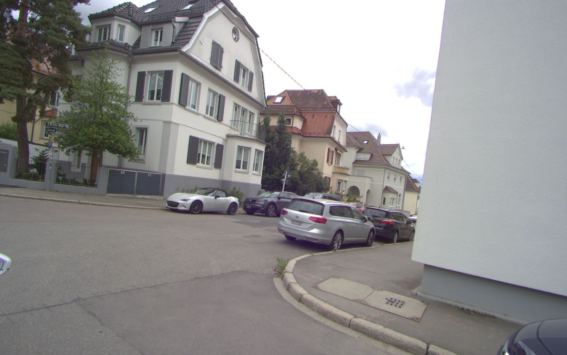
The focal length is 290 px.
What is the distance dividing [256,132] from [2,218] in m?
20.0

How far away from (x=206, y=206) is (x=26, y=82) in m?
10.9

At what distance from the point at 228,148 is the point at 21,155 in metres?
11.9

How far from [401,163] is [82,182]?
54.1 m

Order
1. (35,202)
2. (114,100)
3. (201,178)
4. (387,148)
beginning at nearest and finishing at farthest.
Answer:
(35,202)
(114,100)
(201,178)
(387,148)

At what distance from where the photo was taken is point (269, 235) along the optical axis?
9.92 metres

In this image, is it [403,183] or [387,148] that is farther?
[403,183]

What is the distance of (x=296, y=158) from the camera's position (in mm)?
28824

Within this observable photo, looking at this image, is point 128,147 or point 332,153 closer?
point 128,147

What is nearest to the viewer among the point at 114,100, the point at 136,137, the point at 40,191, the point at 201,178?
the point at 40,191

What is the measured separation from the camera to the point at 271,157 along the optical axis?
29.8m

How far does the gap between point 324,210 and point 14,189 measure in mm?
13288

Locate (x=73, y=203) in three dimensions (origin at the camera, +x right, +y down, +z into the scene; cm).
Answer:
(-833, 67, 1147)

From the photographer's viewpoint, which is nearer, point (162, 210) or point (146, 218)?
point (146, 218)

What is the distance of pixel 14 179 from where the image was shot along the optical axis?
13.2 meters

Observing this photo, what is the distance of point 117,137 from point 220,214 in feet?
19.7

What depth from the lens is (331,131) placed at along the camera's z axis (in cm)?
3380

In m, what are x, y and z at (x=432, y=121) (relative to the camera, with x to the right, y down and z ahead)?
(2.34, -0.97, 4.62)

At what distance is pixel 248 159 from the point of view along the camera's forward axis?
73.2ft

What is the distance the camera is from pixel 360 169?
5347cm

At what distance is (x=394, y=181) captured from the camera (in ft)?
184

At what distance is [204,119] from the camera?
19.3 meters

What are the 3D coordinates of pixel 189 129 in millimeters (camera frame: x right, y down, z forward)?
(-5961, -3350, 18137)
